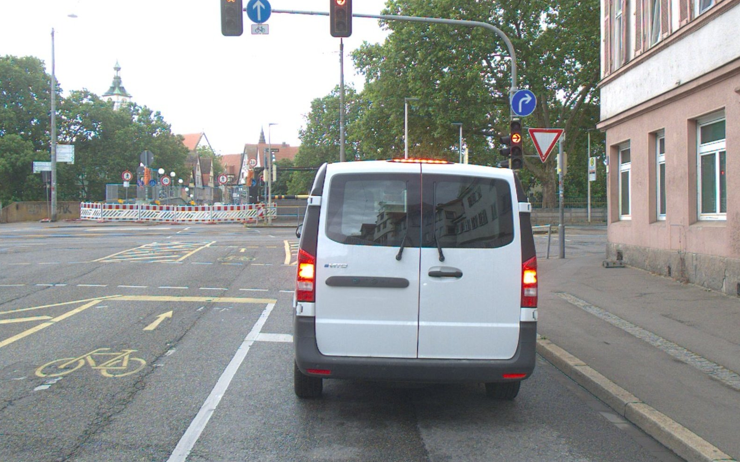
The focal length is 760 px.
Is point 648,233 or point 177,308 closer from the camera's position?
point 177,308

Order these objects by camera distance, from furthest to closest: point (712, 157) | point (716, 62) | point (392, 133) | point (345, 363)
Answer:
1. point (392, 133)
2. point (712, 157)
3. point (716, 62)
4. point (345, 363)

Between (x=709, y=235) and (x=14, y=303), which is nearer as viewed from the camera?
(x=14, y=303)

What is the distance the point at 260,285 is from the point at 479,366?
902 cm

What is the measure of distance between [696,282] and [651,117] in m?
3.91

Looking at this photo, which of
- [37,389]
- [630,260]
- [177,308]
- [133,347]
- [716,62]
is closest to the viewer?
[37,389]

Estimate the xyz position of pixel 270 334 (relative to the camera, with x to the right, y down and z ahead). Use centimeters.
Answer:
(-119, 118, 910)

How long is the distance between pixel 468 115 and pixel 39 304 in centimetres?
3356

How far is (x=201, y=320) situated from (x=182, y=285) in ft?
12.4

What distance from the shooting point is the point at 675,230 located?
48.8 ft

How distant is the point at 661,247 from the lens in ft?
51.2

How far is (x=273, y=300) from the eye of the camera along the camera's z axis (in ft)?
39.3

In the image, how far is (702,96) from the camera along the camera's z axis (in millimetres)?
13355

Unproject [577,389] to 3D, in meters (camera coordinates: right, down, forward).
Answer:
(1.78, 1.30, 6.51)

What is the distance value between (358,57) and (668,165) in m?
32.0

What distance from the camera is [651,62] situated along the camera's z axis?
51.9 ft

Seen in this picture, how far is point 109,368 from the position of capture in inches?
285

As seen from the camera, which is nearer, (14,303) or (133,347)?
(133,347)

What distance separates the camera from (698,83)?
13.2m

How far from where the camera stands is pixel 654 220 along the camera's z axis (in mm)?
16129

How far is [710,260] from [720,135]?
2.12 m

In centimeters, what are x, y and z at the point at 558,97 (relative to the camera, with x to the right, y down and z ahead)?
(1107, -747, 4415)

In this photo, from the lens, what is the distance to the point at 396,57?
44826 millimetres
